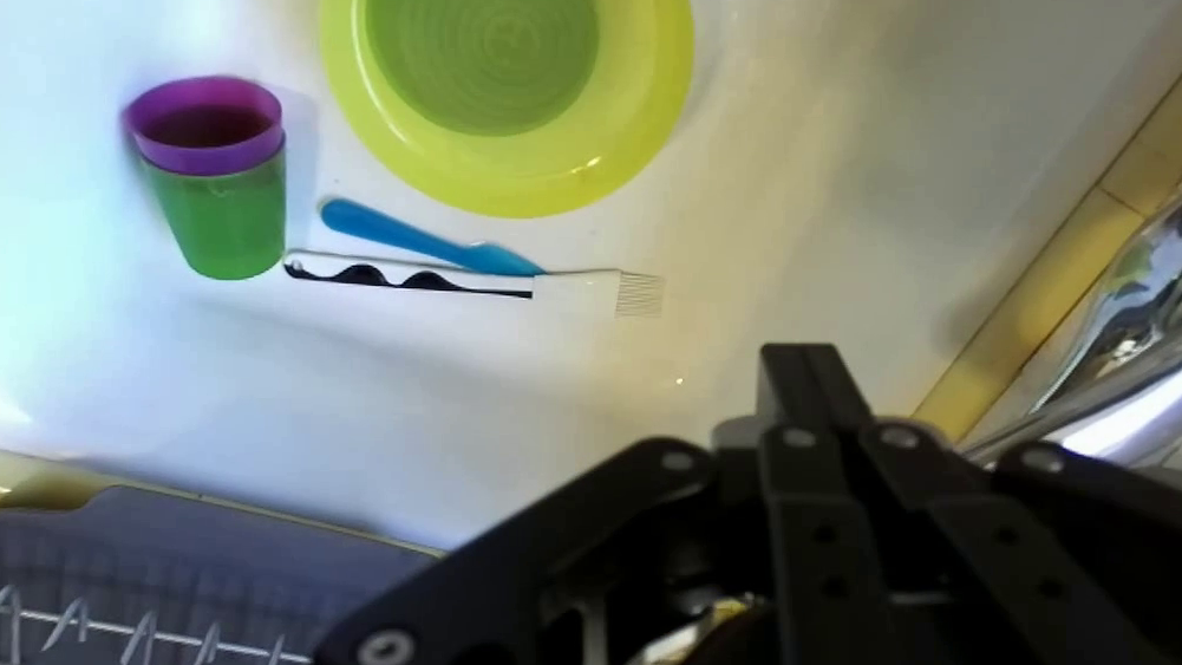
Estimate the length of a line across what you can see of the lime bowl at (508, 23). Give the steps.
Actual span ≈ 18.6 cm
Edge pixels: (322, 51), (692, 51)
Span in pixels = 692 - 322 = 370 px
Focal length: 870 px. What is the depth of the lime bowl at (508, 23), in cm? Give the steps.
Depth = focal length × actual span / span in pixels = 870 × 18.6 / 370 = 43.7 cm
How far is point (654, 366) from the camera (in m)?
0.636
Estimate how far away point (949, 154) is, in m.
0.458
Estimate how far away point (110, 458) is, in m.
0.470
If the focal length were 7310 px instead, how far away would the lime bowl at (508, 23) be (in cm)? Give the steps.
Depth = focal length × actual span / span in pixels = 7310 × 18.6 / 370 = 367.5 cm
